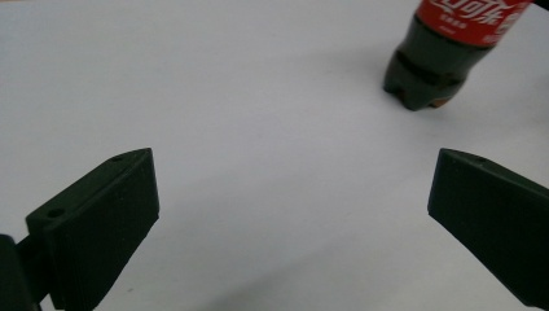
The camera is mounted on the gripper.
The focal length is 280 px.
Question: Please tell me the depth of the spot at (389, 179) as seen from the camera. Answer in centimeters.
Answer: ~19.3 centimetres

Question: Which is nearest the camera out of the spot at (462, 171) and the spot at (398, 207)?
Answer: the spot at (462, 171)

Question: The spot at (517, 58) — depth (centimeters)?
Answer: ~32.9 centimetres

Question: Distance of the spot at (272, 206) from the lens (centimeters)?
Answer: ~16.8 centimetres

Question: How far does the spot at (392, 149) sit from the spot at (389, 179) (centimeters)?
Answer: ~2.9 centimetres

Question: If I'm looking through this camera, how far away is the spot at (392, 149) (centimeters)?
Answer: ~21.1 centimetres

